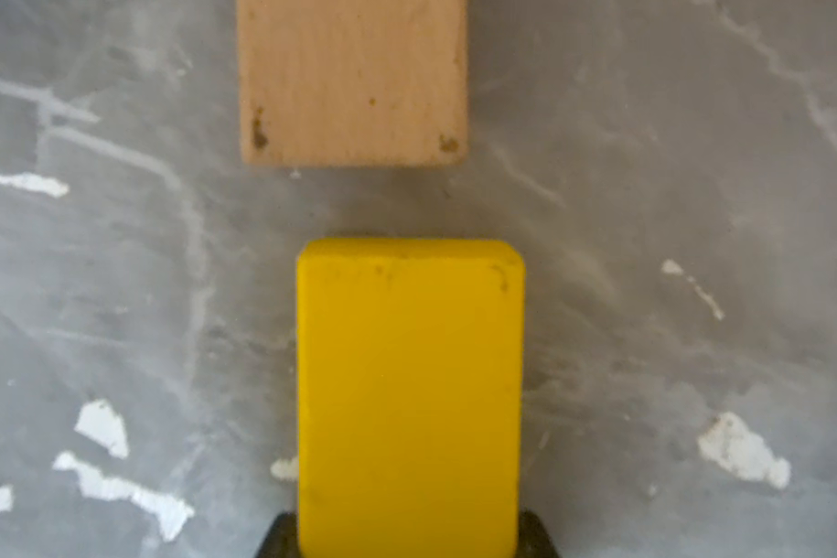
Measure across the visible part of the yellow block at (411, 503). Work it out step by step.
Real span ≈ 2.9 cm
Edges: (298, 503), (516, 503)
Apparent span = 516 - 298 = 218 px
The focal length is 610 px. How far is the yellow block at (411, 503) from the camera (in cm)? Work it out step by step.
Distance from the camera = focal length * real span / apparent span = 610 * 2.9 / 218 = 8.1 cm
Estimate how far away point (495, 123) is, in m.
0.092
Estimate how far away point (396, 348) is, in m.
0.080
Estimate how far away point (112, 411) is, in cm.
9.9
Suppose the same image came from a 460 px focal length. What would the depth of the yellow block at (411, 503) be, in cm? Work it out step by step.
Distance from the camera = focal length * real span / apparent span = 460 * 2.9 / 218 = 6.1 cm
